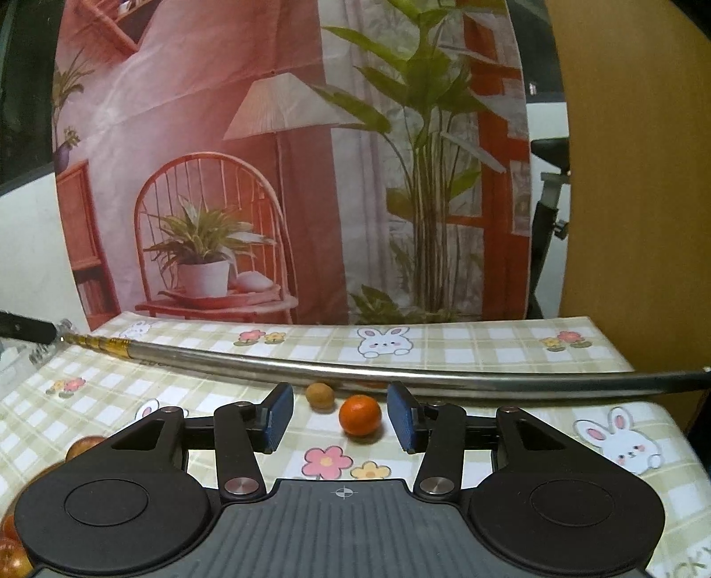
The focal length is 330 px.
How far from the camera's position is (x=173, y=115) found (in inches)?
24.79

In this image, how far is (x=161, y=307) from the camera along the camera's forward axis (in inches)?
33.64

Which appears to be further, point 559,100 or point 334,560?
point 559,100

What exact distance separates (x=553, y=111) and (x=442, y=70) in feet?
2.456

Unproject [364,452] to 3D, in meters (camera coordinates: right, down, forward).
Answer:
(0.021, 0.130, 0.288)

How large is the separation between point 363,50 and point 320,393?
66.0 cm

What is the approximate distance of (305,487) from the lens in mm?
64

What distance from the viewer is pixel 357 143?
24.55 inches

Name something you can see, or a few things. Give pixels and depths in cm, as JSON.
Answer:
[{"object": "small orange mandarin", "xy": [360, 415], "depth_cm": 30.0}, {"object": "printed backdrop", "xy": [289, 156], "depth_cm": 65.1}, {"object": "small brown round fruit", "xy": [319, 396], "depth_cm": 34.8}]

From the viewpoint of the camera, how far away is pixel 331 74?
56.6 cm

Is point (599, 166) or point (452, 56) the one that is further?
point (452, 56)

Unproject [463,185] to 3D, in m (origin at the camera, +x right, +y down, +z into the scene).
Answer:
(0.253, -0.262, 0.623)

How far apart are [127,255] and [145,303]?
152 millimetres

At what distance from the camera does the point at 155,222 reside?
2.464 feet

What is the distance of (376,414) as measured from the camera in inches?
11.94

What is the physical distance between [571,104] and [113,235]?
3.702 feet

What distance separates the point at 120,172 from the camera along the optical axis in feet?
2.295

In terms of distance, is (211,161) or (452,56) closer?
(452,56)
